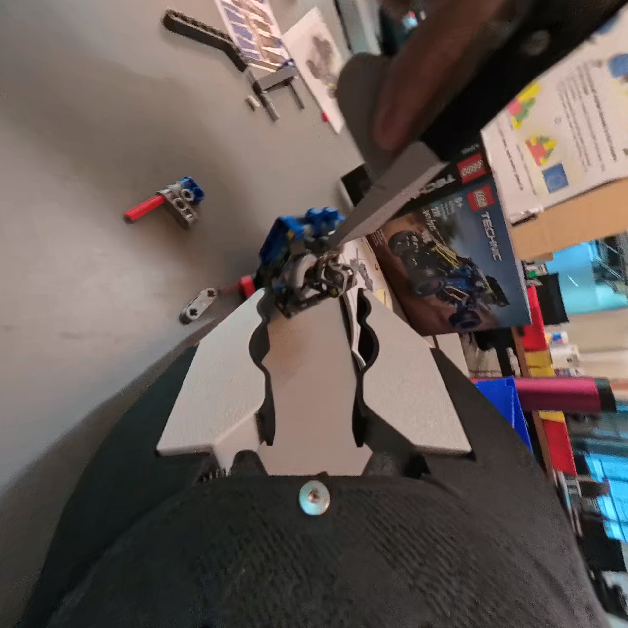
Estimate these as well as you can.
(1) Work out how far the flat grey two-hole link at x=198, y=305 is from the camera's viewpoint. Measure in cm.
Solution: 15.2 cm
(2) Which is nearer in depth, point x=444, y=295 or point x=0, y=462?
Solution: Point x=0, y=462
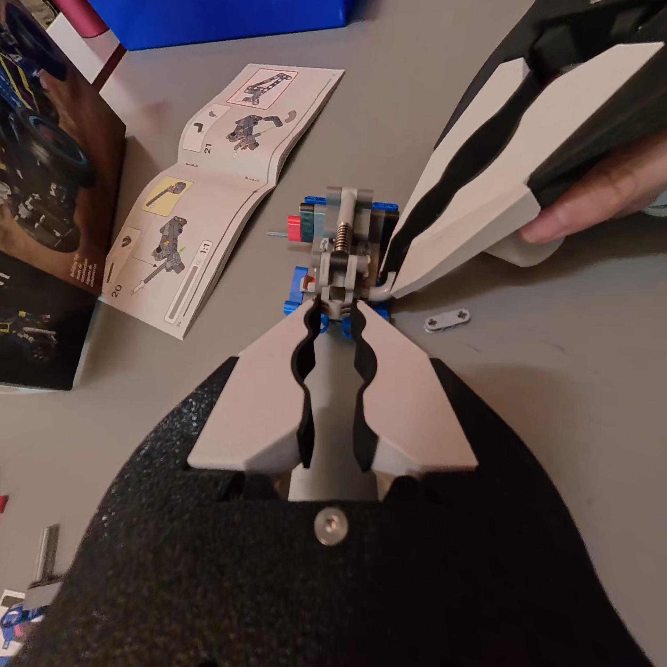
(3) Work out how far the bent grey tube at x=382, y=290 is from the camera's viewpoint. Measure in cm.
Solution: 14.0 cm
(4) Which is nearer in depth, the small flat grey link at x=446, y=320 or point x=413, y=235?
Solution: Point x=413, y=235
